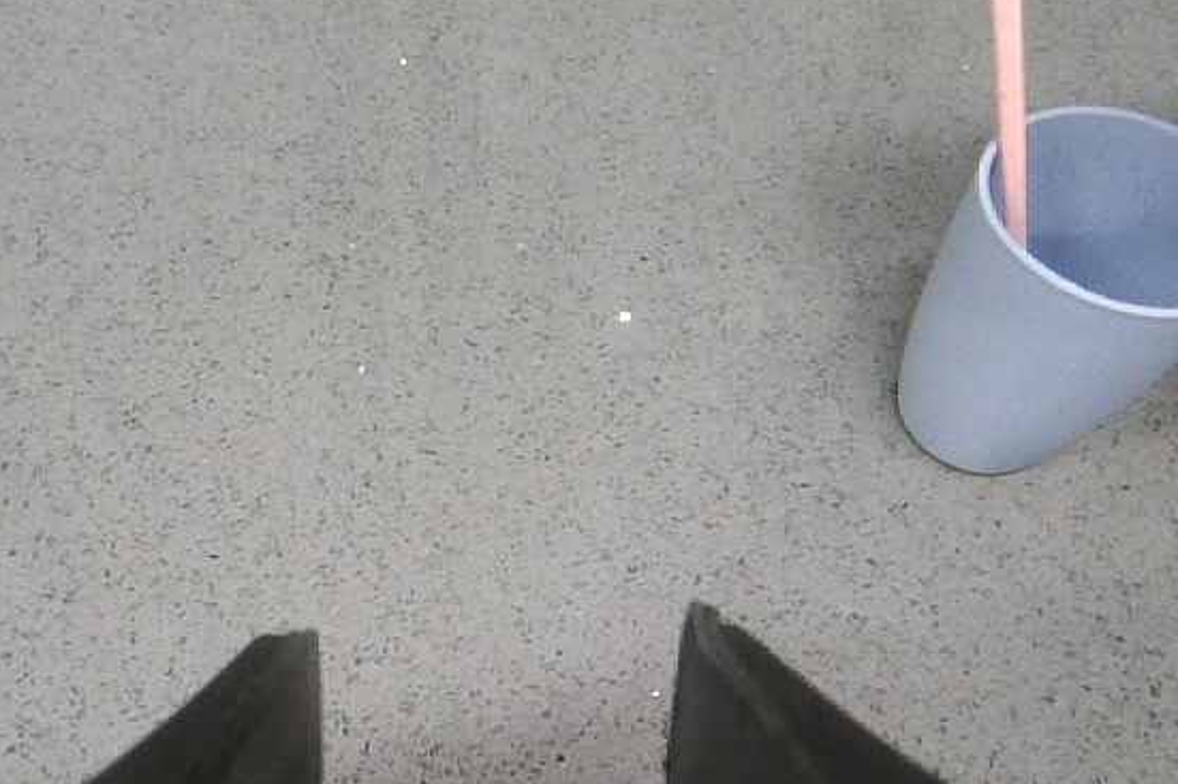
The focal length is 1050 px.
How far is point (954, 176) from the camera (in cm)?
44.0
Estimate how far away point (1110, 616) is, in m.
0.34
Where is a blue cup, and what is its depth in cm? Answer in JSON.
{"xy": [1037, 340], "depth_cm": 28.9}
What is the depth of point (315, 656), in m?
0.12
